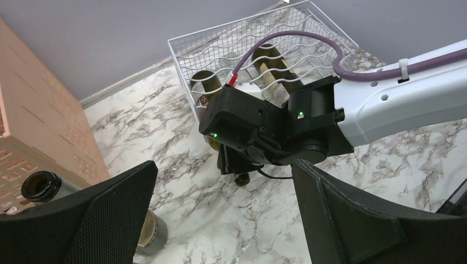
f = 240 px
side offset from the jaws to the bottle @ (282, 88) ... right 11.7 cm
the marble @ (234, 225) offset from the jaw tips along pointing direction ... 8.2 cm
camera depth of the bottle @ (282, 88) ... 54.4 cm
the marble @ (234, 225) offset from gripper (L/R) ... right 0.5 cm
